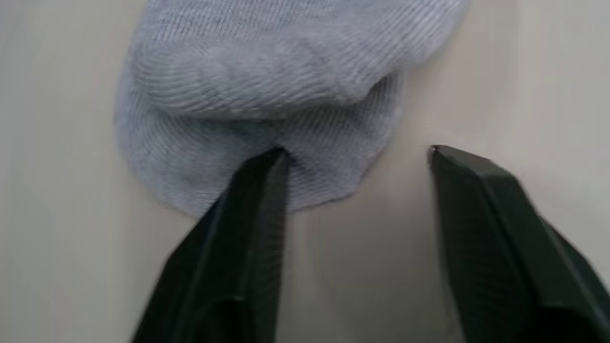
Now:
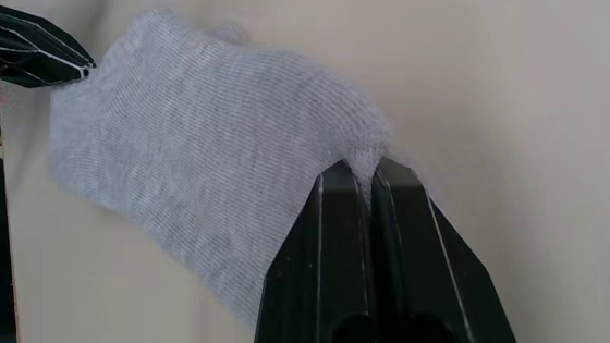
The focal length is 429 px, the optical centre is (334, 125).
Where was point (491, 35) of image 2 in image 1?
out of view
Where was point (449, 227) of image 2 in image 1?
on the gripper
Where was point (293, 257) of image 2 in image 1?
on the gripper
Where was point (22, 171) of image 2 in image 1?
out of view
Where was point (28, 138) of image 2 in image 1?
out of view
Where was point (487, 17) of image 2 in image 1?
out of view
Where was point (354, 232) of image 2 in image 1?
on the gripper
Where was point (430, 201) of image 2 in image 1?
on the gripper
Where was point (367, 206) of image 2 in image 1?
on the gripper
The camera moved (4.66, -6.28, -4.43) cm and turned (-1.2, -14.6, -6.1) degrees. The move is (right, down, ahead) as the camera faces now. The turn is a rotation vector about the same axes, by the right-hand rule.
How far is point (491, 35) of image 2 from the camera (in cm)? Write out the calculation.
In image 1: out of view, so can't triangulate
Depth: about 15.5 cm
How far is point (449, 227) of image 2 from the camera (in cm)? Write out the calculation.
In image 1: it moves with the camera, so can't triangulate
Depth: about 6.8 cm
